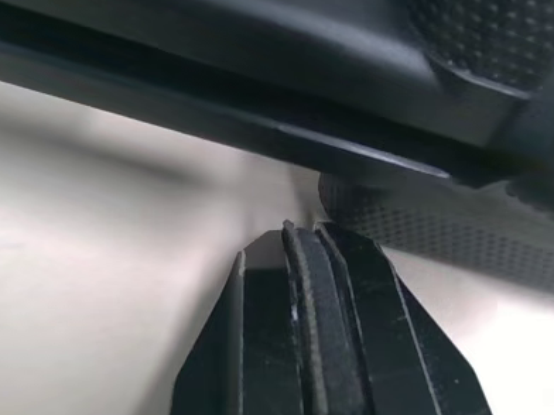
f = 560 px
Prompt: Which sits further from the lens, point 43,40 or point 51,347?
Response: point 51,347

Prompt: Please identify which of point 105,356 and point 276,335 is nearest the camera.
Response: point 276,335

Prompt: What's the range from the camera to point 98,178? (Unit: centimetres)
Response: 10.1

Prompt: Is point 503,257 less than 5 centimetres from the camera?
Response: no

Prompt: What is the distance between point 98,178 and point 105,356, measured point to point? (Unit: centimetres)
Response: 3.2

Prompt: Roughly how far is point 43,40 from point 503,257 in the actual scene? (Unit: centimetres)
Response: 7.7

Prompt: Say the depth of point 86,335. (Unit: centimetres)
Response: 8.9

